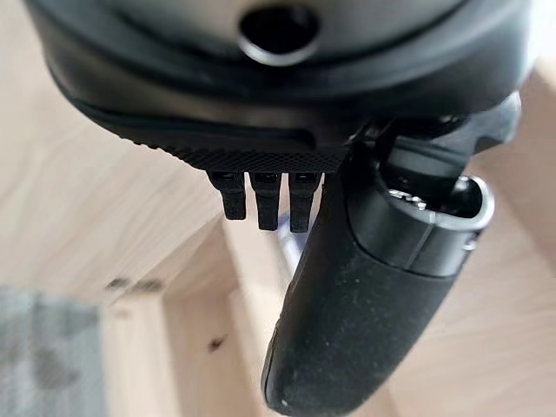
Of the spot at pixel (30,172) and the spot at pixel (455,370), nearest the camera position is the spot at pixel (30,172).
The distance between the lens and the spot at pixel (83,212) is 37.5 cm.
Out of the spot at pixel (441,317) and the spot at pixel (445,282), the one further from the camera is the spot at pixel (441,317).
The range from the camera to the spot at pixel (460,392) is 48.8 cm.
